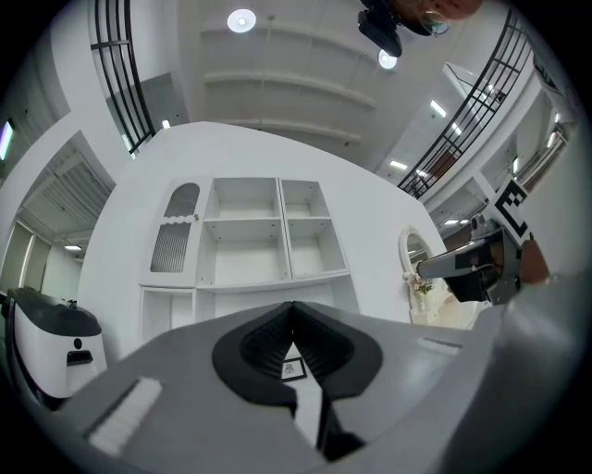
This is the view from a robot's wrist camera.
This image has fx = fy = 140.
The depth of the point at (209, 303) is 58.9 centimetres.
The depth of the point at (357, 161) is 518.8 centimetres.
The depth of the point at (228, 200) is 93.9 centimetres.
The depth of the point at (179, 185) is 66.8 centimetres.
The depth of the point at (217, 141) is 134.3 centimetres.
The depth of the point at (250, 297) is 72.1 centimetres.
